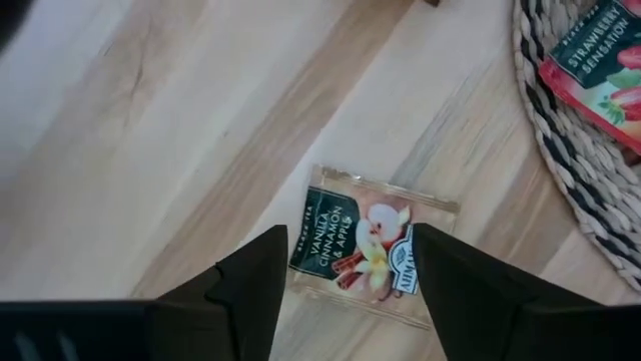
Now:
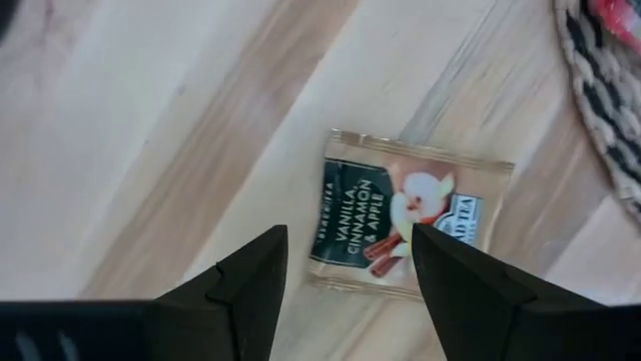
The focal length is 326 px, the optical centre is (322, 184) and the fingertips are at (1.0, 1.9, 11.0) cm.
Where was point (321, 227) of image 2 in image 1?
[300, 242]
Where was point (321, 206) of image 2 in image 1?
[302, 224]
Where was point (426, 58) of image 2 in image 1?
[415, 114]
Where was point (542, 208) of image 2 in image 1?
[516, 237]
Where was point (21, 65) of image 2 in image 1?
[113, 113]
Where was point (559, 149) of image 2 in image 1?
[529, 189]
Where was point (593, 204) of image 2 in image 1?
[562, 236]
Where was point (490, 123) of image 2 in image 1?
[469, 166]
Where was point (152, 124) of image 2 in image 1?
[201, 158]
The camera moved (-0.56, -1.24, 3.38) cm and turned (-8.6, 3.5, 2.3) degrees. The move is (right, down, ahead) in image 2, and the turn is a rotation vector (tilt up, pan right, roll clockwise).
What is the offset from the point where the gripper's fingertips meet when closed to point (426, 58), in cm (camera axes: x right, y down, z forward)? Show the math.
Match in image 1: (415, 114)
Lens distortion: small
Without the rotation = (415, 114) rotated by (8.6, -3.5, -2.3) degrees = (394, 59)
Disparity in x = 394 − 426 = -32 px
Pixels from centre = 394 − 322 = 72 px
Depth = (focal length × move right − pixels from centre × move ahead) / disparity = (326 × (-0.56) − 72 × 3.38) / (-32) = (-182.56 − 243.36) / (-32) = -425.92 / (-32) = 13.3 cm
Right of the camera = (x − centre x) × depth / focal length = (426 − 322) × 13.3 / 326 = 4.2 cm
Down from the camera = (y − centre y) × depth / focal length = (58 − 184) × 13.3 / 326 = -5.1 cm
From the fingertips = (right, down, depth) − fingertips = (4.2, -5.1, 13.3) − (1.0, 1.9, 11.0) = (3.2, -7.0, 2.3) cm
If I closed now, would that point be between the fingertips? no
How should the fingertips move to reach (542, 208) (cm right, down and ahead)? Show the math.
Match in image 1: (516, 237)
Lens distortion: small
Without the rotation = (516, 237) rotated by (8.6, -3.5, -2.3) degrees = (489, 180)
Disparity in x = 489 − 542 = -53 px
Pixels from centre = 489 − 322 = 167 px
Depth = (focal length × move right − pixels from centre × move ahead) / disparity = (326 × (-0.56) − 167 × 3.38) / (-53) = (-182.56 − 564.46) / (-53) = -747.02 / (-53) = 14.1 cm
Right of the camera ≈ 9.7 cm
Down from the camera ≈ 1.0 cm
From the fingertips = (right, down, depth) − fingertips = (9.7, 1.0, 14.1) − (1.0, 1.9, 11.0) = (8.7, -0.9, 3.1) cm
If I closed now, would that point be between the fingertips? no
